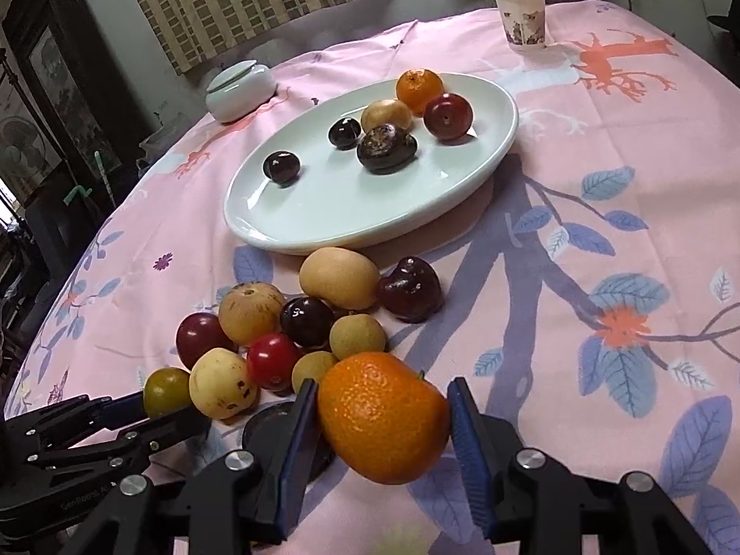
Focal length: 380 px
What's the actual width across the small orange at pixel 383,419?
4.4 cm
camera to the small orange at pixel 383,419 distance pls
10.1 cm
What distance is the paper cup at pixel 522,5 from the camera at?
34.8 cm
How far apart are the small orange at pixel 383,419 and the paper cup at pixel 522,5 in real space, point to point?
49.9 cm
